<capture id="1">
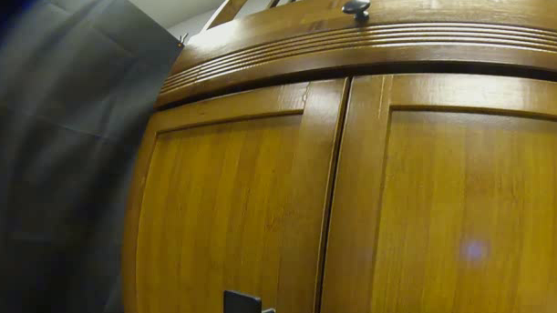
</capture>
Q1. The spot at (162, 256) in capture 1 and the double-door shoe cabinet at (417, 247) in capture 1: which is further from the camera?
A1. The spot at (162, 256) in capture 1

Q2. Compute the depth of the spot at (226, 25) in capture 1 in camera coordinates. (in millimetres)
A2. 415 mm

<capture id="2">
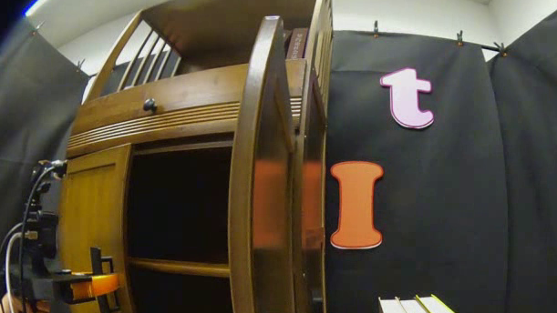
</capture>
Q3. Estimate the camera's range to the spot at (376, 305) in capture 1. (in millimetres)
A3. 164 mm

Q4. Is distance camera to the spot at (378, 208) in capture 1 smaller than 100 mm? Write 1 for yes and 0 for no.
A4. 0

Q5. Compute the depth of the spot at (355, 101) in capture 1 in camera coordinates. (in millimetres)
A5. 229 mm

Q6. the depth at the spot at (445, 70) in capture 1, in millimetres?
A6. 201 mm

